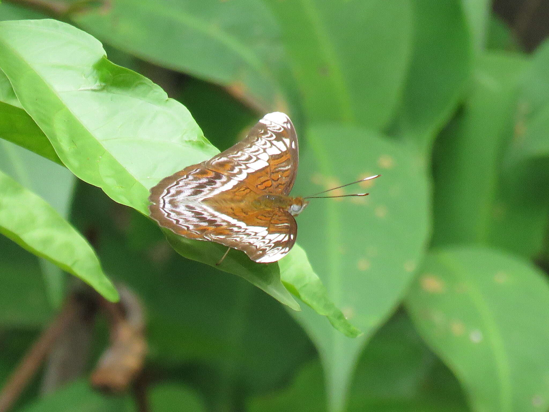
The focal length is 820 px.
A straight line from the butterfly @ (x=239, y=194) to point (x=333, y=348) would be 64 millimetres long.
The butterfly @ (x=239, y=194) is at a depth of 219 millimetres.
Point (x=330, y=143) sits 308 millimetres from the camera.
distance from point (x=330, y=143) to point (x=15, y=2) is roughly 122 millimetres
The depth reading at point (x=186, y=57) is 308 millimetres.
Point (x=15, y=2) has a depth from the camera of 281 millimetres.
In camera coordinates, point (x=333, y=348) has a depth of 253 millimetres.
